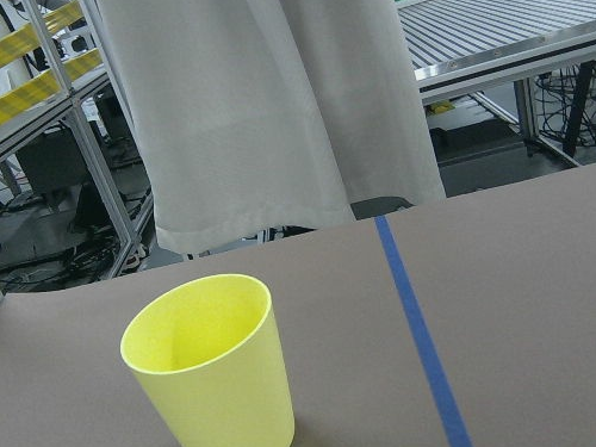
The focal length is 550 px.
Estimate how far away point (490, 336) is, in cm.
33.2
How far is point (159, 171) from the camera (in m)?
1.062
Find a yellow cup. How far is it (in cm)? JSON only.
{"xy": [200, 348], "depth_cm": 31.0}
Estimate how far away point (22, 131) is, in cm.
176.8
